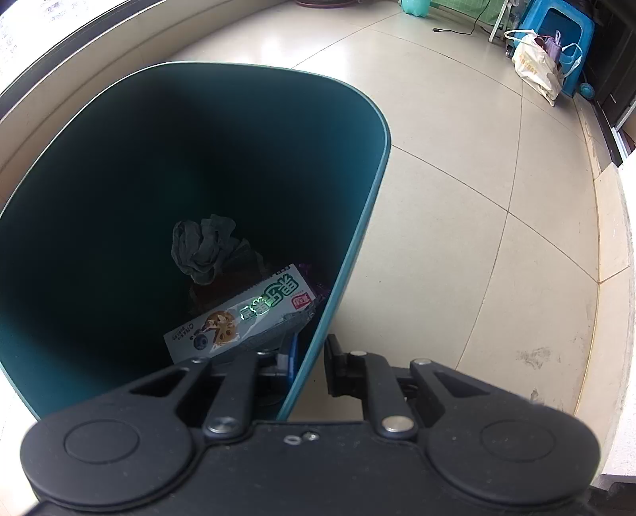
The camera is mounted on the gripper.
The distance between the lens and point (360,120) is 13.6 cm.
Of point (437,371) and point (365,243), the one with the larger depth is point (365,243).
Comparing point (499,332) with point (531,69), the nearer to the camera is point (499,332).
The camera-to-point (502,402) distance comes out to 6.1 cm.
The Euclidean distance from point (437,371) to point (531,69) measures 117.9 cm.
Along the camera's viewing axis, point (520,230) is 43.2 cm out.
